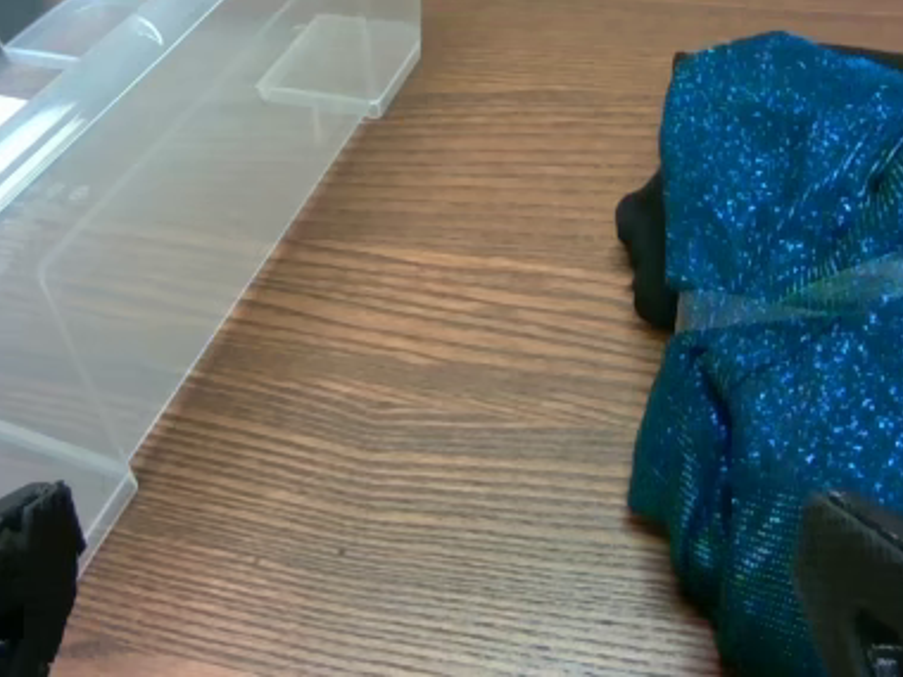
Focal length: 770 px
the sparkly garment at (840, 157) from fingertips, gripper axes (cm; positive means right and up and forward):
(+10.9, +0.6, +12.9)
